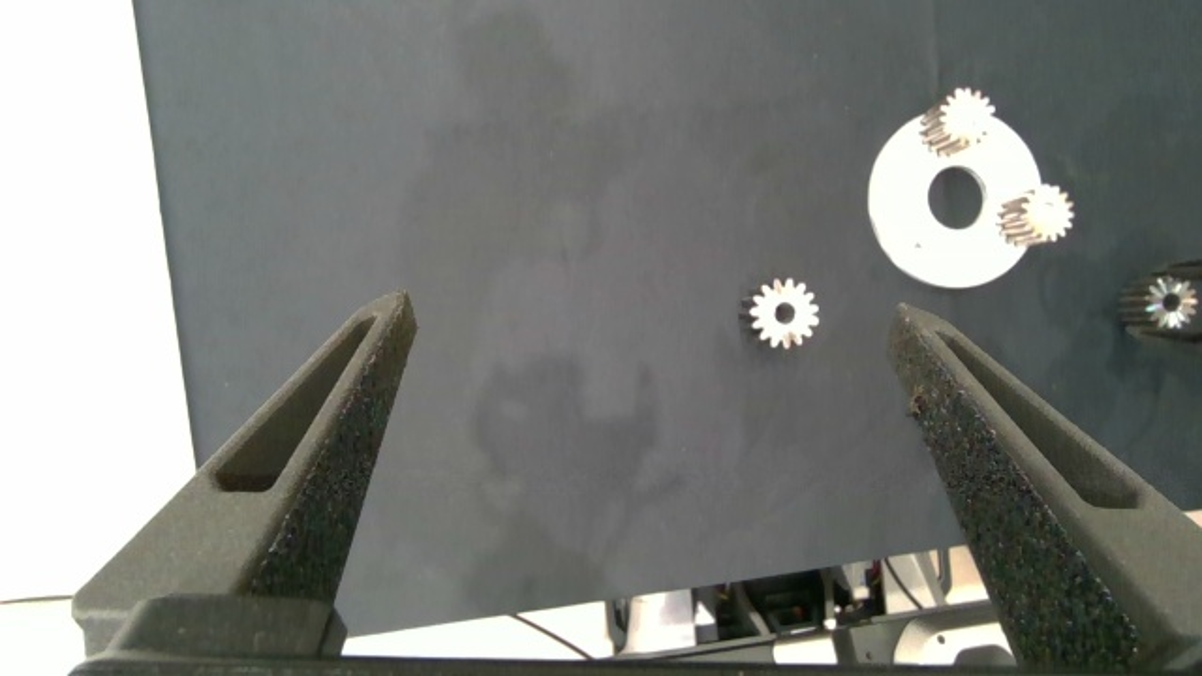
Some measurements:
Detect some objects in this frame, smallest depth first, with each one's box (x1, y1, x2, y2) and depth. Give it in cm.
- white gear: [749, 278, 819, 349]; 45.0 cm
- white gear: [920, 88, 995, 158]; 45.1 cm
- white gear: [999, 184, 1074, 246]; 45.4 cm
- white round disc: [868, 118, 1040, 289]; 47.5 cm

